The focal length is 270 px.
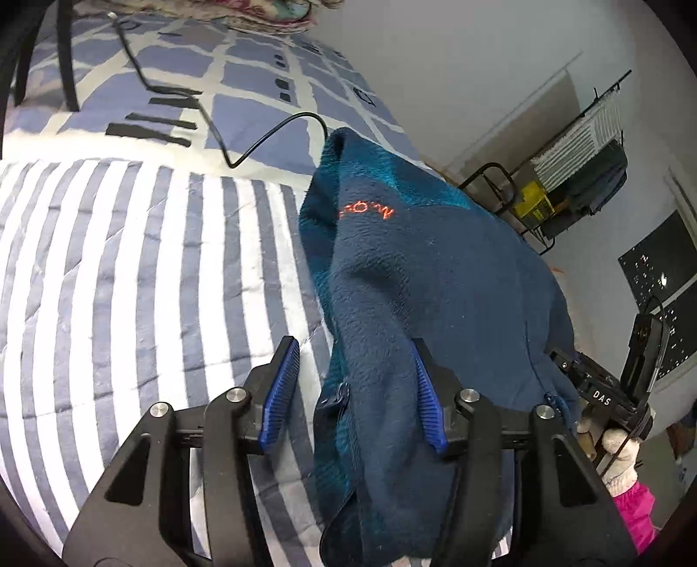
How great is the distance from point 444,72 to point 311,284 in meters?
1.616

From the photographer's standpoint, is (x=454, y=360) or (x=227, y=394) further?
(x=454, y=360)

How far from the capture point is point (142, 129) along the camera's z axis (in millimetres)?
137

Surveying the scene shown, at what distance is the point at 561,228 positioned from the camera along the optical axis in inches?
71.21

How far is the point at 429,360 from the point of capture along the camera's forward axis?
9.4 centimetres

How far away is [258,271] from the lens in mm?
138

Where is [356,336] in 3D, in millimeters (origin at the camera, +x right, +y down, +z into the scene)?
(3, 22, 96)

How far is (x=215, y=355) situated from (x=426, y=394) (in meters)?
0.087

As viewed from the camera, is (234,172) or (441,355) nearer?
(441,355)

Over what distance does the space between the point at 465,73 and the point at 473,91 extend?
15.3cm

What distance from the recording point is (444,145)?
1.638 m

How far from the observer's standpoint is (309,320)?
0.459ft

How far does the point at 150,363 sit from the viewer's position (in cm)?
8.2

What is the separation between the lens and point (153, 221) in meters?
0.110

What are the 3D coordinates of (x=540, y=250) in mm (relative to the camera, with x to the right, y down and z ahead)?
(2200, -306, 2495)

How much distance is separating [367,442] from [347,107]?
50.3 cm

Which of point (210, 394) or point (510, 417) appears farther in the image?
point (210, 394)
